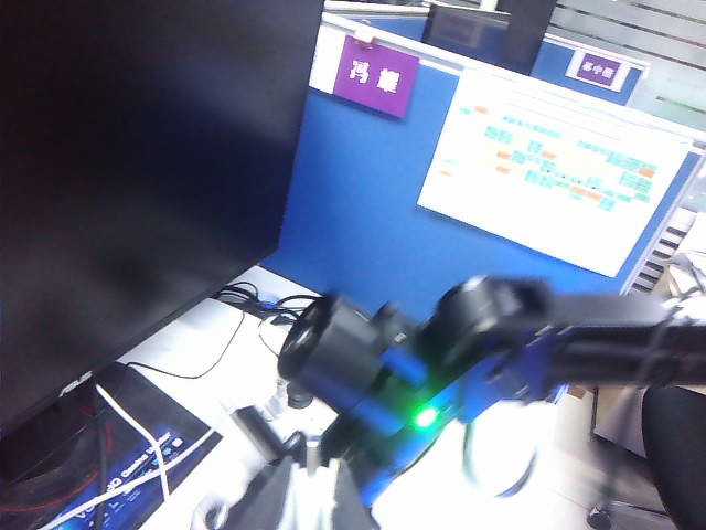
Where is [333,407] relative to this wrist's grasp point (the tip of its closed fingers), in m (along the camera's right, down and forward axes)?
(-0.009, 0.049, 0.214)

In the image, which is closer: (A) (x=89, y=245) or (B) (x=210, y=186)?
(A) (x=89, y=245)

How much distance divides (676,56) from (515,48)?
0.548m

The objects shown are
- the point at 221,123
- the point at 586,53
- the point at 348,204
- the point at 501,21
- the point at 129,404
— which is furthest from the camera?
the point at 586,53

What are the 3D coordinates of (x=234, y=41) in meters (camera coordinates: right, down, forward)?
(-0.103, -0.180, 0.403)

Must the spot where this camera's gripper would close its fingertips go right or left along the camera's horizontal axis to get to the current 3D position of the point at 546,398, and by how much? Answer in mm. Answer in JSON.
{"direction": "right", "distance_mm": 121}

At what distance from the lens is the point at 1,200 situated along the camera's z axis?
0.279 meters

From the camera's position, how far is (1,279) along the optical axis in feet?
0.993

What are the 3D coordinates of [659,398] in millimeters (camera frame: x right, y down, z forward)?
(828, 367, 1406)

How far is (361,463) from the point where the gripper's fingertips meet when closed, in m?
0.241

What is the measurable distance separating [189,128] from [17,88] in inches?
5.71

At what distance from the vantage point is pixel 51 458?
47.4 centimetres

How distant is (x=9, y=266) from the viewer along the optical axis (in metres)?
0.304

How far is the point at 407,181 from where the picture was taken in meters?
0.769

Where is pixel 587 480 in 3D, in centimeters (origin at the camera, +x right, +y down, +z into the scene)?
(74.5, 71.0, 167.0)

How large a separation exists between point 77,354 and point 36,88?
0.215 metres

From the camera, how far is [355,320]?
294mm

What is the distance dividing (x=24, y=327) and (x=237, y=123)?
0.236m

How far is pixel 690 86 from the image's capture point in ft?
5.279

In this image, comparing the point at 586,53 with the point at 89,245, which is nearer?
the point at 89,245

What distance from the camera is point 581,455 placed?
1762 mm

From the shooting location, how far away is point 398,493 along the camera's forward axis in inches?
21.81

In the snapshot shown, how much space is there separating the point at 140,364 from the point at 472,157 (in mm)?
519

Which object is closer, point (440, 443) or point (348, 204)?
point (440, 443)

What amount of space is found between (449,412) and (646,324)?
0.126 meters

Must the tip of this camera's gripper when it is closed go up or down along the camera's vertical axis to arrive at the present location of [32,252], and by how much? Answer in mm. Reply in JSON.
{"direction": "up", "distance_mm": 47}

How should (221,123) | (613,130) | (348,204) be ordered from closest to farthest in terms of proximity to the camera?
(221,123) < (613,130) < (348,204)
